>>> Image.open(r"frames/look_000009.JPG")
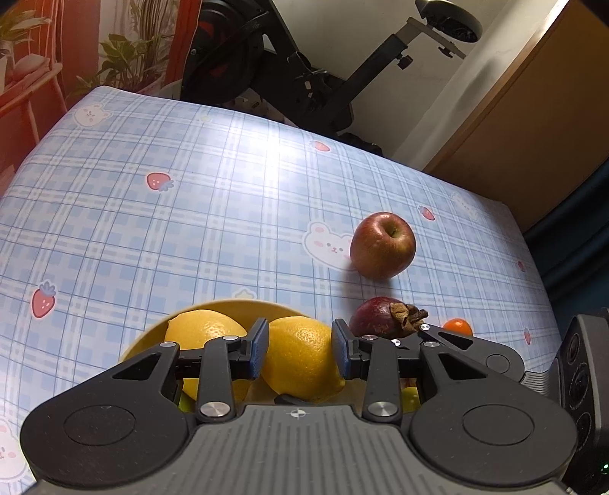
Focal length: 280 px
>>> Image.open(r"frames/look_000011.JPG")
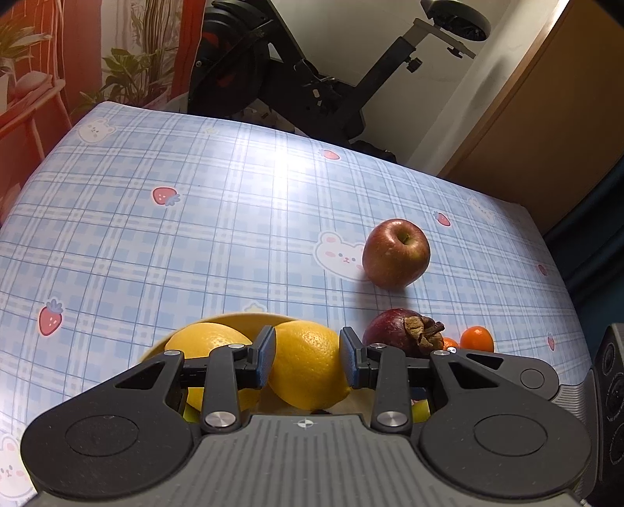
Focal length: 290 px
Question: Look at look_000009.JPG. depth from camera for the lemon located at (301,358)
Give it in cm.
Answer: 14.1 centimetres

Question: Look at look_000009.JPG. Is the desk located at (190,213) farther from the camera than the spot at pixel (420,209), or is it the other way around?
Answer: The spot at pixel (420,209)

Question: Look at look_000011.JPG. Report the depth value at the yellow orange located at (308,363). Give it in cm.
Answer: 14.2 centimetres

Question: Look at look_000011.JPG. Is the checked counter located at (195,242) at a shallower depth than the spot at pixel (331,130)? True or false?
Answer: True

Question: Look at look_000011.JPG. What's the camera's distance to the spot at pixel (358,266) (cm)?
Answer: 27.8 centimetres

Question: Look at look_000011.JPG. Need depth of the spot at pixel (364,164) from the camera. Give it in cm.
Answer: 38.5 centimetres

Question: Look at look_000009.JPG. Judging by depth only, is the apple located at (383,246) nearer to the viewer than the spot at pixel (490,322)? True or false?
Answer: True

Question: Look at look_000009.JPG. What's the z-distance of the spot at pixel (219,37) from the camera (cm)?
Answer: 73.7 centimetres

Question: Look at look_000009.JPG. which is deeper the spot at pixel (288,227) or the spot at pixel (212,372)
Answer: The spot at pixel (288,227)

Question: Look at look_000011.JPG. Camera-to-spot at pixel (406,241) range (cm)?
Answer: 24.4 centimetres

